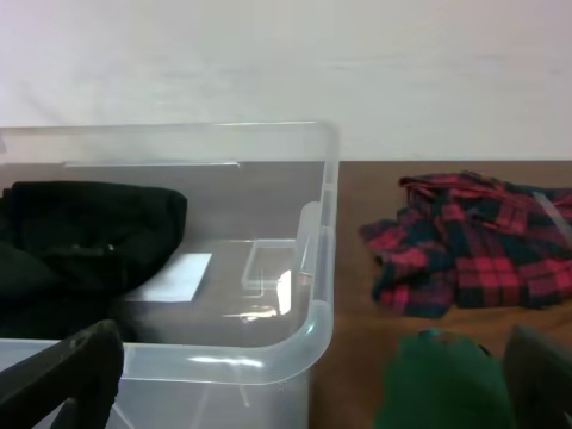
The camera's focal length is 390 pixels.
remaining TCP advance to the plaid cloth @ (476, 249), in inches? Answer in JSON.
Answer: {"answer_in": 8.8}
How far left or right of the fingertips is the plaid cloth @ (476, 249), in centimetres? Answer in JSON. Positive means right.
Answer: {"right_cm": 14.2}
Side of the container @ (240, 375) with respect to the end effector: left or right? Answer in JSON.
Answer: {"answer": "left"}
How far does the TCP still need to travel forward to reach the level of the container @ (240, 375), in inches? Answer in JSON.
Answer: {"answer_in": 0.9}
